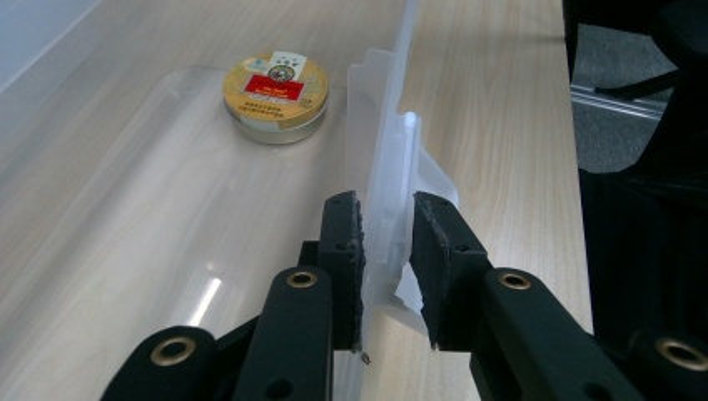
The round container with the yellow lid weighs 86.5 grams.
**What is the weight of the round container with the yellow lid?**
86.5 grams

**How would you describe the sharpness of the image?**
Slightly soft and grainy

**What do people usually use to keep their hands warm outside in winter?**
Gloves or mittens

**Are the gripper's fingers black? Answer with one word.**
Yes

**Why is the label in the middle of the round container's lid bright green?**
The label in the middle of the lid is red, not green.

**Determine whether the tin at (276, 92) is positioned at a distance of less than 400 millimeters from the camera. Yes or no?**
Yes

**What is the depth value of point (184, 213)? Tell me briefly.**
Depth: 216 millimeters.

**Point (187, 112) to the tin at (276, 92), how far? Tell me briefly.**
Straight line: 72 millimeters.

